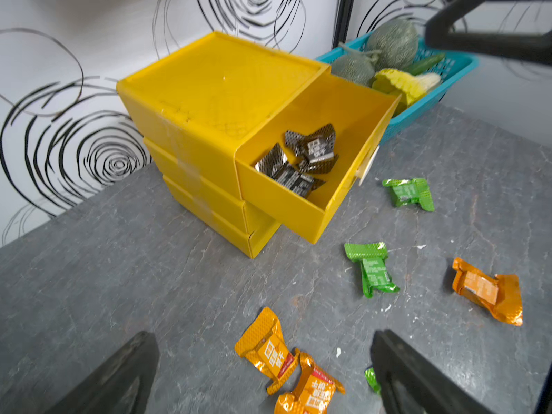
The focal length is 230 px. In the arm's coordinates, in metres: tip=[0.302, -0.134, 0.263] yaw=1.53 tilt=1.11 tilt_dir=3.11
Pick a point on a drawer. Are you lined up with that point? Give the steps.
Drawer: at (342, 104)
Going straight down, the gripper lands at: (271, 376)
Error right in the image ≈ 0.107 m
Error up in the image ≈ 0.277 m
Image right, in the arm's axes = (cos(yaw), sin(yaw)) = (cos(1.53), sin(1.53)) = (0.041, 0.999)
Image up, in the arm's axes = (-sin(yaw), cos(yaw)) = (-0.999, 0.041)
Move = error right * image right + error up * image up = 0.107 * (0.041, 0.999) + 0.277 * (-0.999, 0.041) = (-0.272, 0.118) m
Goal = tip + move = (0.302, -0.134) + (-0.272, 0.118) = (0.030, -0.016) m
Length of the move = sqrt((-0.272)^2 + 0.118^2) = 0.296 m
Lined up (within 0.02 m)? 0.296 >= 0.02, so no
